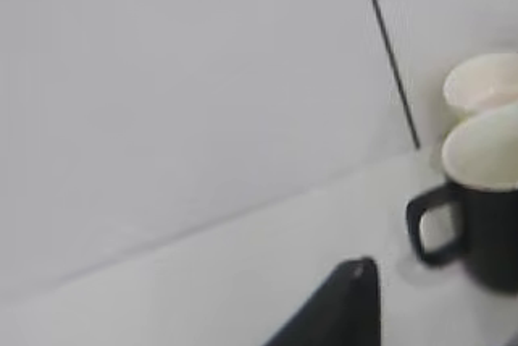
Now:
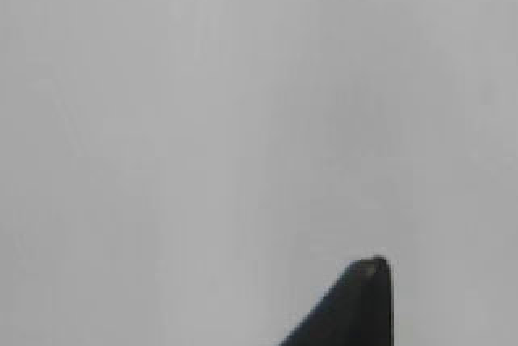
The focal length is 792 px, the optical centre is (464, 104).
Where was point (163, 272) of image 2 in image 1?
out of view
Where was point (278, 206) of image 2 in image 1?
out of view
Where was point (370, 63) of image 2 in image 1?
out of view
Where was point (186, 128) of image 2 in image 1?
out of view
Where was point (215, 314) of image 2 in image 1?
out of view
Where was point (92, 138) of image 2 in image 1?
out of view
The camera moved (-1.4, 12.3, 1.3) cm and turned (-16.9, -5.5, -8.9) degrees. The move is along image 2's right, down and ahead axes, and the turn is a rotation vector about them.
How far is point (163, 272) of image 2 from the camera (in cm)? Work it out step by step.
Match in image 1: out of view, so can't triangulate
Depth by eye ≈ 34.1 cm
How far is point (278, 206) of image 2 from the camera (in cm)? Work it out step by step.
Match in image 1: out of view, so can't triangulate
Depth by eye ≈ 35.5 cm
